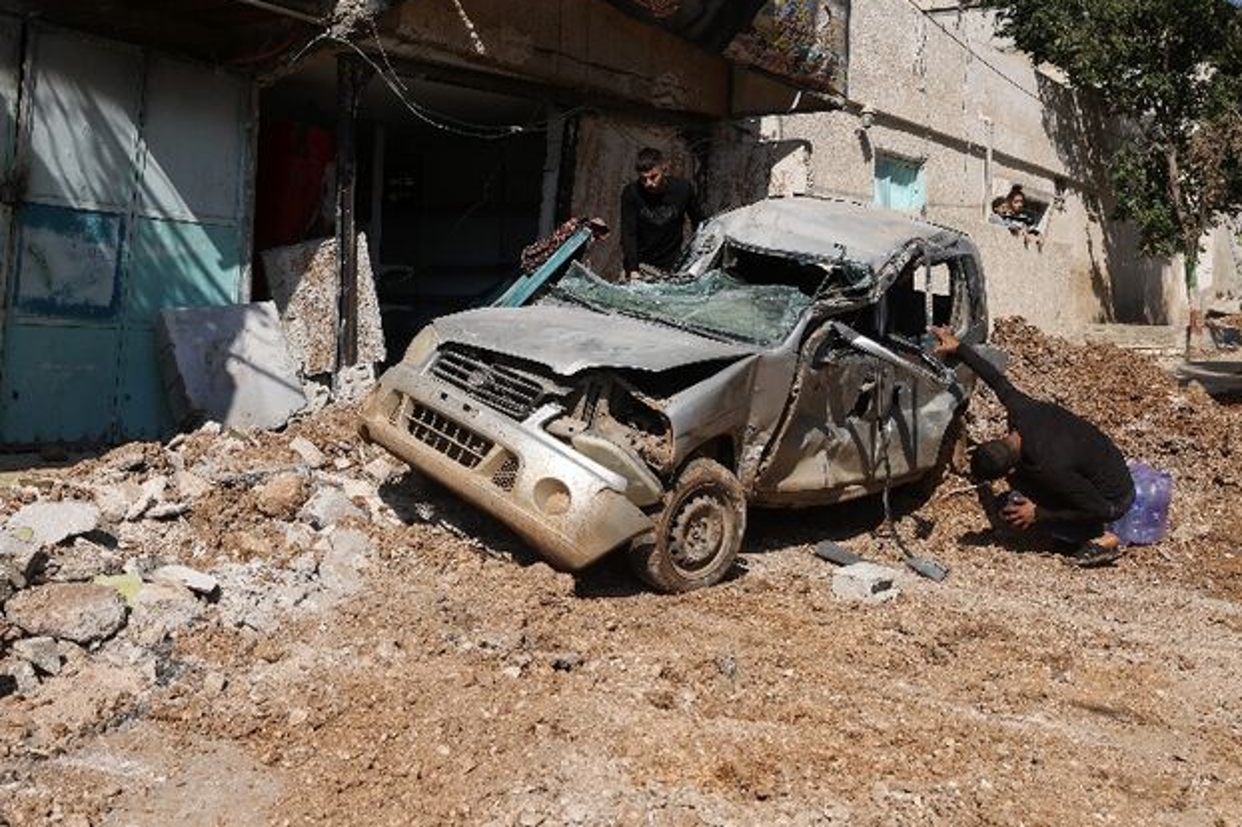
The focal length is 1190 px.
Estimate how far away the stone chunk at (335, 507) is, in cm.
619.9
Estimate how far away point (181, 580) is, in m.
5.229
